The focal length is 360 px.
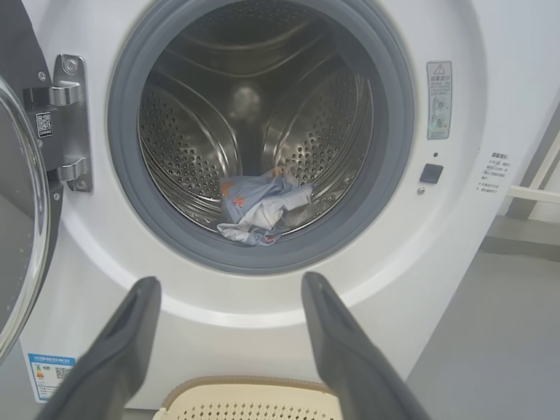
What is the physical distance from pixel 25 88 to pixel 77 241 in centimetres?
18.3

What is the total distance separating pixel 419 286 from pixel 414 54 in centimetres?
27.9

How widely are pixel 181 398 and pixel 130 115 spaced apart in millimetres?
362

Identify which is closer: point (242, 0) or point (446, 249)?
point (242, 0)

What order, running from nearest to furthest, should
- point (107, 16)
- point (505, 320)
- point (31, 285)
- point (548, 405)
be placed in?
point (31, 285) < point (107, 16) < point (548, 405) < point (505, 320)

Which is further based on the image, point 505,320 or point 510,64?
point 505,320

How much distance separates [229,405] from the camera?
48.9cm

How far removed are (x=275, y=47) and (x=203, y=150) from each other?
0.740 feet

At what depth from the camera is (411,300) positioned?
0.484m

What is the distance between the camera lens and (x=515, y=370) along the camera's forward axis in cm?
80.7

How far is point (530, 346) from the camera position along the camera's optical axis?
0.895 metres

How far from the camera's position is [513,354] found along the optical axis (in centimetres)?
85.6

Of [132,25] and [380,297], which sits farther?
[380,297]

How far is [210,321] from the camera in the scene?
0.461 meters

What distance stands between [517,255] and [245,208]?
1.285m

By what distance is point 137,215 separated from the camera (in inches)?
15.64

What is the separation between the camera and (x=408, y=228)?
453 millimetres

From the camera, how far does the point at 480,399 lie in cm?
70.7

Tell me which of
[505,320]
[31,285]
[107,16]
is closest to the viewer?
[31,285]

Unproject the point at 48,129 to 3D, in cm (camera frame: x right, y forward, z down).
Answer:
(-20.1, 28.8, -7.0)

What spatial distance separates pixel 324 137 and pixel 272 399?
48.3 centimetres

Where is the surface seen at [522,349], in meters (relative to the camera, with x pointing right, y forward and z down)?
(0.575, 0.878, 0.334)

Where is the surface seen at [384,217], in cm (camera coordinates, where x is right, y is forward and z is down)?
(12.5, 44.4, 1.0)
